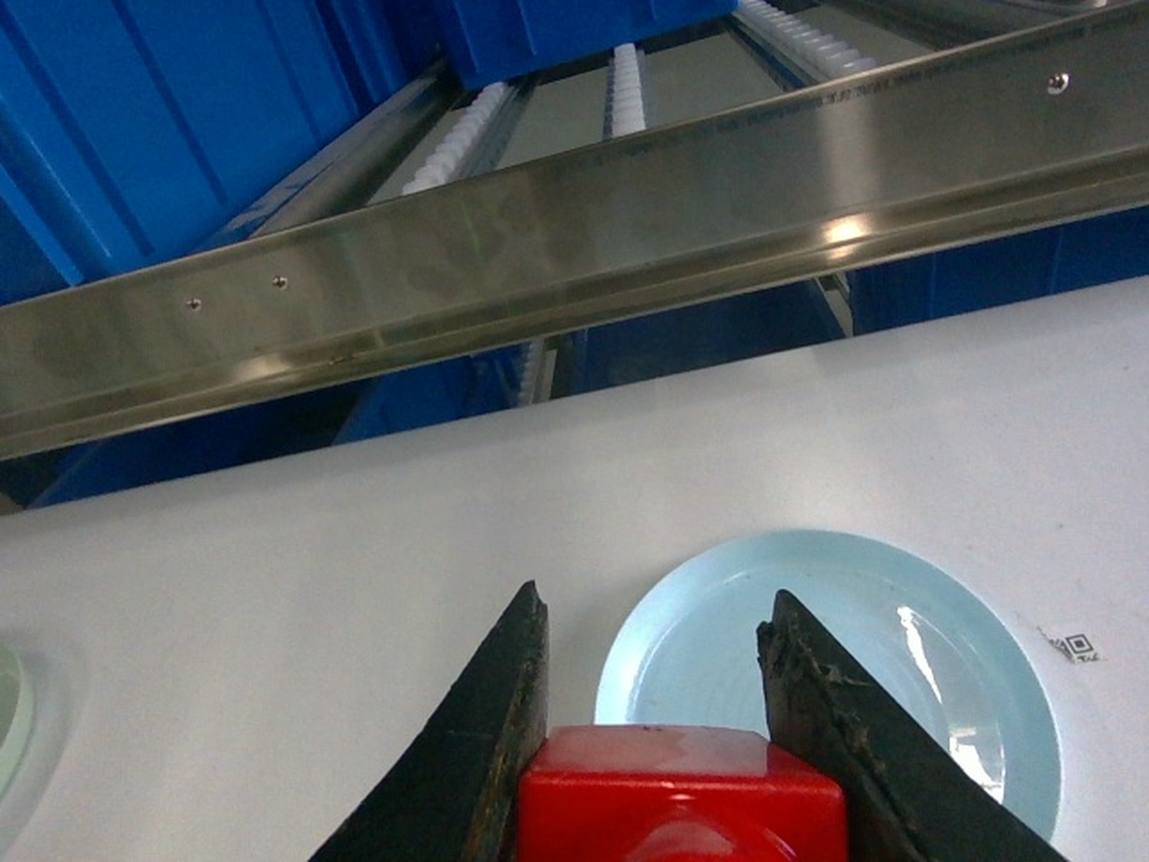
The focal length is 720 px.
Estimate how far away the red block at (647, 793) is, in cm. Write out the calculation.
Real size ≈ 3.3 cm
Opposite edges: (519, 793), (842, 793)
Apparent size = 842 - 519 = 323 px
Depth = focal length · real size / apparent size = 720 · 3.3 / 323 = 7.4 cm
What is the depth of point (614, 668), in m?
0.34
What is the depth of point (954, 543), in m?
0.36
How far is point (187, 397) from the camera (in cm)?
46.7
